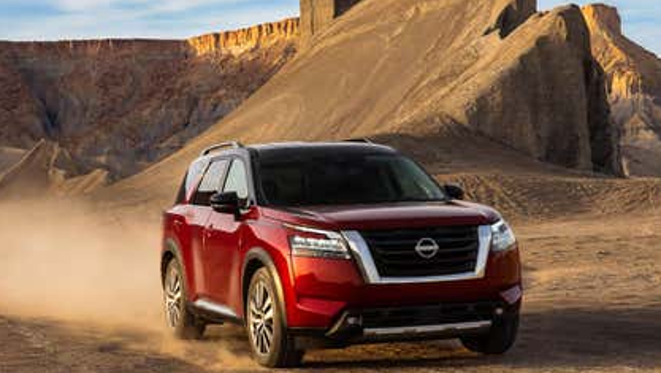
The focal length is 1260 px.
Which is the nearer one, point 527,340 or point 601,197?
point 527,340

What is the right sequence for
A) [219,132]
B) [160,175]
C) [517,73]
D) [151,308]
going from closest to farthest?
[151,308] → [517,73] → [160,175] → [219,132]

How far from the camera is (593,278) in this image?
17.3 metres

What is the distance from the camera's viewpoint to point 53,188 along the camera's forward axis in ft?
216

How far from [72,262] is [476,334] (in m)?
15.8

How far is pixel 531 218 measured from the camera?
32006mm

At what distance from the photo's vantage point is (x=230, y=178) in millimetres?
10699

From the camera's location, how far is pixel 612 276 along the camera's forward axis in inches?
685

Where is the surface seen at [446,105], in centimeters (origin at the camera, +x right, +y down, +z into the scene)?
(429, -300, 4650)

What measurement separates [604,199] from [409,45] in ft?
83.9

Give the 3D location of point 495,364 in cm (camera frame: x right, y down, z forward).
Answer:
(120, 130, 919)

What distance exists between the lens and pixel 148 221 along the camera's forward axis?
37428mm

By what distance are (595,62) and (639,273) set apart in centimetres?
3182

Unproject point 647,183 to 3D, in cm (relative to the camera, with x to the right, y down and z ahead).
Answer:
(886, -9, 3487)

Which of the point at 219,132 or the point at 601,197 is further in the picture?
the point at 219,132

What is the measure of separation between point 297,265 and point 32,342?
12.5 feet

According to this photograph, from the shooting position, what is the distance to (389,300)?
870 cm

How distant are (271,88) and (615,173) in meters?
21.8

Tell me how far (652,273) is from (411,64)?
1562 inches

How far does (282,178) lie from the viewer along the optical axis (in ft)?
33.0

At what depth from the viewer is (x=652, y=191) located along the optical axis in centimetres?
3404

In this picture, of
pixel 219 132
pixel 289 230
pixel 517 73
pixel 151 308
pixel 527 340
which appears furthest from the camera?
pixel 219 132

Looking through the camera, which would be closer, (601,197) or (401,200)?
(401,200)
